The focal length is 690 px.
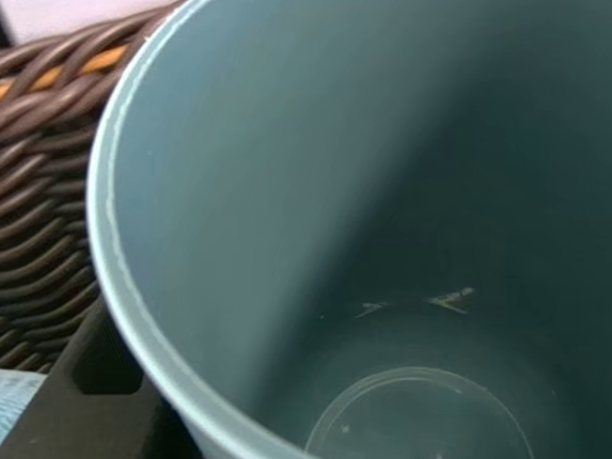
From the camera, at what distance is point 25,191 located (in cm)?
13.9

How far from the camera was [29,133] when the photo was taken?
12.9 centimetres

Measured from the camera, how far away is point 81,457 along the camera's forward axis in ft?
0.271

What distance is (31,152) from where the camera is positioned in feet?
0.435

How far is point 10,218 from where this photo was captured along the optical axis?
0.467ft

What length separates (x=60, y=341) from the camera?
177 mm

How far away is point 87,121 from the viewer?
134 millimetres

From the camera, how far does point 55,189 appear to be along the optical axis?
0.465 ft

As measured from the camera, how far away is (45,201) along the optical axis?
14.3 centimetres

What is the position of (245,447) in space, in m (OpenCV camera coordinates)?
(-0.005, 0.018, 0.058)
